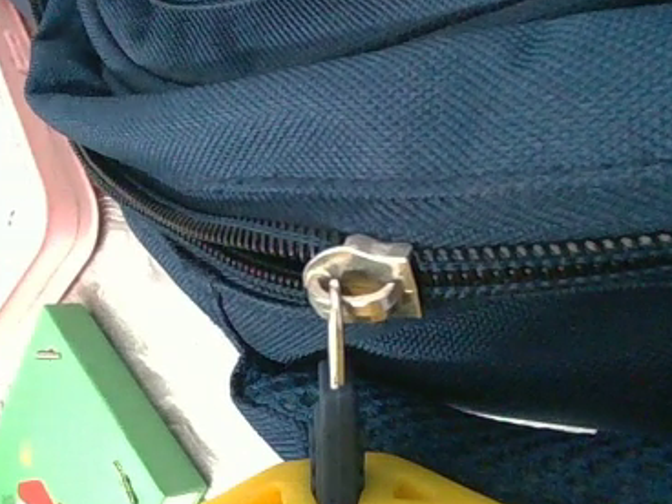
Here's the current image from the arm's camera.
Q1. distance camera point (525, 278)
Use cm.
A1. Maybe 9.3 centimeters.

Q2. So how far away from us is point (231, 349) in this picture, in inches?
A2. Roughly 8.5 inches.

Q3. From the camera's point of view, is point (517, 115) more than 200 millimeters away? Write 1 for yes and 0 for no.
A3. 0

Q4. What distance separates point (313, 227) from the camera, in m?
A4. Around 0.103 meters.

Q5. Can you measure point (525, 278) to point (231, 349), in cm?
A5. I get 13.8 centimeters.

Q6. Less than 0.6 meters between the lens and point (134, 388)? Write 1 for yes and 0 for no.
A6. 1

